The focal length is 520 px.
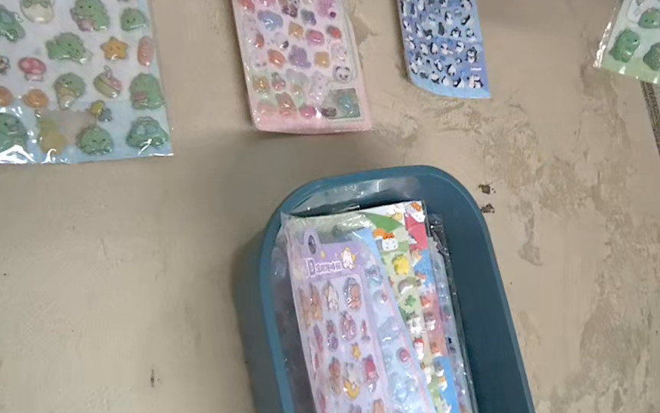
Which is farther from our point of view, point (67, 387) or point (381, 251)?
point (381, 251)

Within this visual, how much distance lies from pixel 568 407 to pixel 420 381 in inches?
7.66

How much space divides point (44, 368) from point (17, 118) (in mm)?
109

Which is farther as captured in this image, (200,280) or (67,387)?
(200,280)

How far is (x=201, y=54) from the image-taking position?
1.047ft

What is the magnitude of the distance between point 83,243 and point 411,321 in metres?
0.191

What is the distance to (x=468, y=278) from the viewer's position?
339 millimetres

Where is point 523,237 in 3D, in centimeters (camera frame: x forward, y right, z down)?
(44.2, 17.3, 2.6)

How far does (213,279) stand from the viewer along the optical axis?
293mm

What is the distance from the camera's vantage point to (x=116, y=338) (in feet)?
0.863

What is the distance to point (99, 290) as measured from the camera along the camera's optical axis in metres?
0.264

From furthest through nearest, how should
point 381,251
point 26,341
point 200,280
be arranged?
1. point 381,251
2. point 200,280
3. point 26,341

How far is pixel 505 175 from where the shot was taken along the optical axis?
0.447 m

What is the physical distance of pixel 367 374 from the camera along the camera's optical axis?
29.9cm

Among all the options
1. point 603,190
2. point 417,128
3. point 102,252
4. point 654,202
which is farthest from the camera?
point 654,202

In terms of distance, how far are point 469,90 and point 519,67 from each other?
0.088 m

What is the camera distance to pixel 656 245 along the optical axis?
0.567 metres

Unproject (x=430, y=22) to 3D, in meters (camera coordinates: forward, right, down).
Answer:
(0.437, 0.087, -0.146)

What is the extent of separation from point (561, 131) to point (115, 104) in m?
0.415

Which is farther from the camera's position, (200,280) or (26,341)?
(200,280)

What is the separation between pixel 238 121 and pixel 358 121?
3.44 inches

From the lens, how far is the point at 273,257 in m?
0.244

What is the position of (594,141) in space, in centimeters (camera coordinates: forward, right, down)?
(54.0, 29.1, -6.6)
